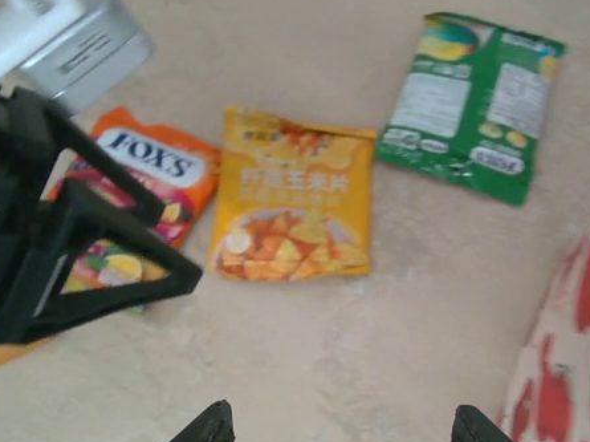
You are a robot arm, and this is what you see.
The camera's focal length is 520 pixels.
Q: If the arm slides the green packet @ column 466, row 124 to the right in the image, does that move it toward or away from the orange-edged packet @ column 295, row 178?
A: away from
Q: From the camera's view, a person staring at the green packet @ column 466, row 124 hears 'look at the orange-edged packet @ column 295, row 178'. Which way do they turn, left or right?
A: left
